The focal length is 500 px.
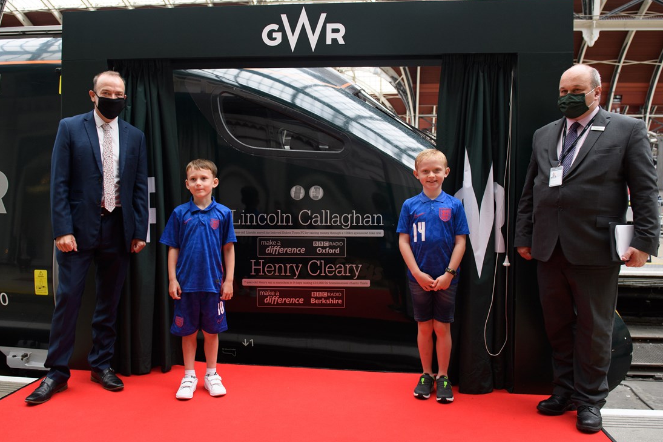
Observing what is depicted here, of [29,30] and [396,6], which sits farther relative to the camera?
[29,30]

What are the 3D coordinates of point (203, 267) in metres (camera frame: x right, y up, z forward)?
(-0.78, -0.28, 3.07)

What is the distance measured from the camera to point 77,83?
11.5 feet

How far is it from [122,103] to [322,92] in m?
1.42

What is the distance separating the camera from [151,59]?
11.4 feet

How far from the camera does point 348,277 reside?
3.58m

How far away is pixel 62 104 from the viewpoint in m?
3.53

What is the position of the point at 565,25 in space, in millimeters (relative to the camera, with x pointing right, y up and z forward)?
(1479, 1236, 3160)

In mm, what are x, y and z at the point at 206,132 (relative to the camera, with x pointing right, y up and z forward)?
(-931, 655, 3729)

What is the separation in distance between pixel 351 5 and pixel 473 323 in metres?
2.20

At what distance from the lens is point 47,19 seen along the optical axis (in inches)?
927

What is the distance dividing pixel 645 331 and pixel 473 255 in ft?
16.0

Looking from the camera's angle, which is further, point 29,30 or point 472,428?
point 29,30

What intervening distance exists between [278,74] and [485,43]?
1524mm

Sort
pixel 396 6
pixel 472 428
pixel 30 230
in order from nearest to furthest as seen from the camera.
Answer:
1. pixel 472 428
2. pixel 396 6
3. pixel 30 230

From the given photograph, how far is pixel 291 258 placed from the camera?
11.8ft

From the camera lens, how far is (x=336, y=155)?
3.60 metres

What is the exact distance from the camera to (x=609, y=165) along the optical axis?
269 centimetres

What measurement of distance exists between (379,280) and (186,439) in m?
1.61

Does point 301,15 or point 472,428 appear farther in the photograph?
point 301,15

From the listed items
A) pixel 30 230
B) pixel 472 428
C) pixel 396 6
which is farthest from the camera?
pixel 30 230

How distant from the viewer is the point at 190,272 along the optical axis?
3.07m

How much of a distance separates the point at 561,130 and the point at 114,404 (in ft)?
10.2
